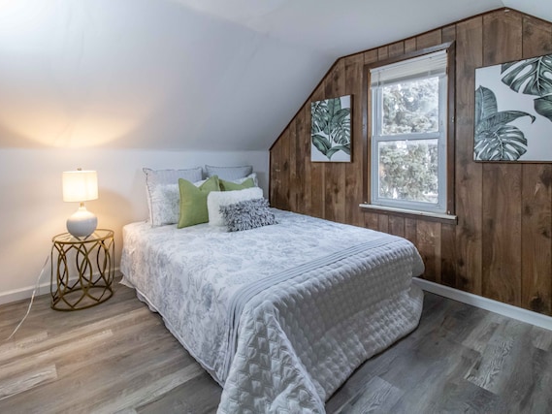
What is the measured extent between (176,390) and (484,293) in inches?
89.3

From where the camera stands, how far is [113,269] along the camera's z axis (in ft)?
10.1

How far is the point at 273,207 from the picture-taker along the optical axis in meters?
4.40

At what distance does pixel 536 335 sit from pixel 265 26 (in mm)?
2839

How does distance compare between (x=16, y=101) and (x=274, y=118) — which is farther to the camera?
(x=274, y=118)

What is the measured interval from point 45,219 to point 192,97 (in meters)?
1.63

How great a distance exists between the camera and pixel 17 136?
98.6 inches

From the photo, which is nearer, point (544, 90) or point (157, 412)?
point (157, 412)

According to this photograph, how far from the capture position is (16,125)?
95.8 inches

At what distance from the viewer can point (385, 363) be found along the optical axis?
1.88 meters

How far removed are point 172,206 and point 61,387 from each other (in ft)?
5.21

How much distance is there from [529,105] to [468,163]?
0.53m

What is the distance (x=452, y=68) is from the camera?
100 inches

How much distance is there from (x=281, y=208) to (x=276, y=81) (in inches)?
62.6

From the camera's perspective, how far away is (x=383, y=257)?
2.10 meters

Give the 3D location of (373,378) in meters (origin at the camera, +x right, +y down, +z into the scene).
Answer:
(0.52, 0.90, 1.75)

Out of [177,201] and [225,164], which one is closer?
[177,201]

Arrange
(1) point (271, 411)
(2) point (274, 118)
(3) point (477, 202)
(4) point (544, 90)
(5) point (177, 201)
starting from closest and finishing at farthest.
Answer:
(1) point (271, 411), (4) point (544, 90), (3) point (477, 202), (5) point (177, 201), (2) point (274, 118)

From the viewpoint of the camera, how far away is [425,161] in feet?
9.30

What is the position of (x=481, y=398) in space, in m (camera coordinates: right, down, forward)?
(0.99, 0.92, 1.61)

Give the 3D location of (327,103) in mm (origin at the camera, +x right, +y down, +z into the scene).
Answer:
(540, -1090, 3484)

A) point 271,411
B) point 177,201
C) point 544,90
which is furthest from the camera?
point 177,201

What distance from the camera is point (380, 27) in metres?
2.61
